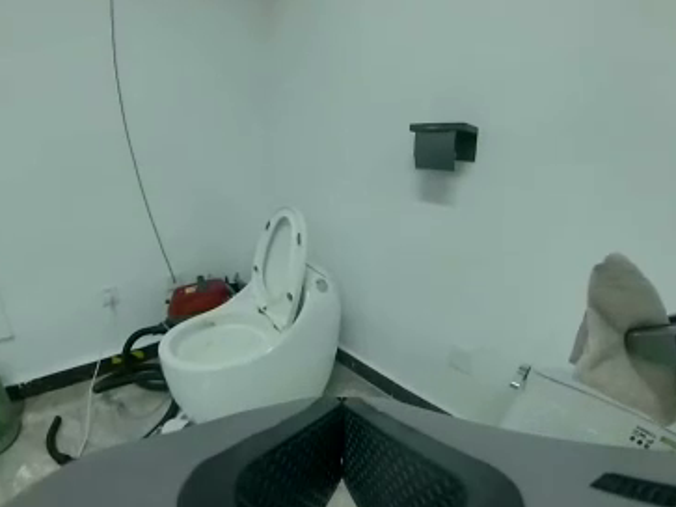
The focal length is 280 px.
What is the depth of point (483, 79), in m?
0.691
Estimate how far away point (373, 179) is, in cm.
106.5
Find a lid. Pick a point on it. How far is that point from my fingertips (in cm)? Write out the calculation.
Where the fingertips would meet: pixel (358, 380), depth ≈ 11.0 cm
Lid: pixel (280, 256), depth ≈ 107.3 cm
Forward = object depth − fingertip depth = 107.3 − 11.0 = 96.3 cm
Right of the fingertips ≈ -23.8 cm
Down from the fingertips ≈ -3.7 cm
Total distance = √(forward² + right² + down²) = √(96.3² + (-23.8)² + (-3.7)²) = 99.3 cm
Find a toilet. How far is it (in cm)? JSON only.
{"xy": [263, 349], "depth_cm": 85.4}
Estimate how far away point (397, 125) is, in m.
0.935
